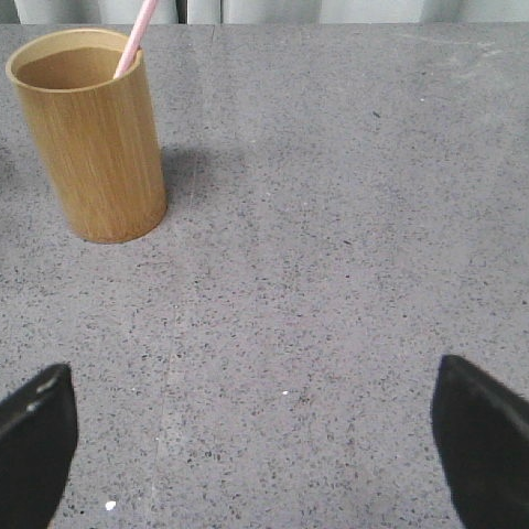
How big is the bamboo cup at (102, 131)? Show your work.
Physical size ≈ 14.7 cm
Opposite edges: (61, 31), (144, 234)
Apparent size = √((144 - 61)² + (234 - 31)²) = 219 px
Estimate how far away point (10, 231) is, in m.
0.415
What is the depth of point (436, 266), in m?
0.388
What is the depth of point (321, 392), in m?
0.322
